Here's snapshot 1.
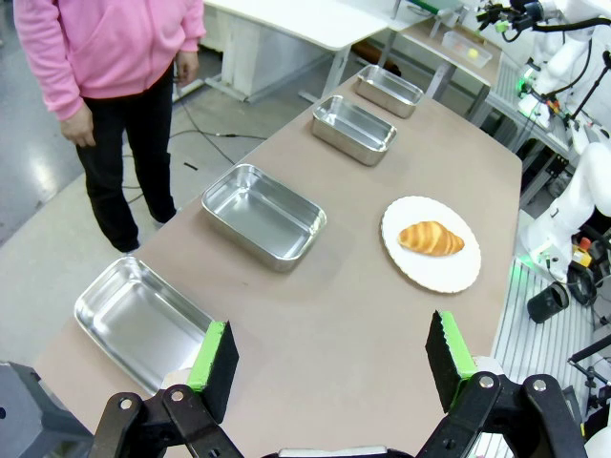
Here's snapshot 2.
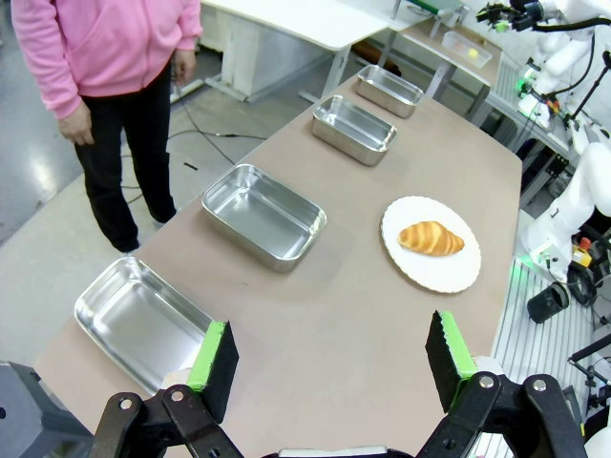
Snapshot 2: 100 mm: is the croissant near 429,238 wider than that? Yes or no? No.
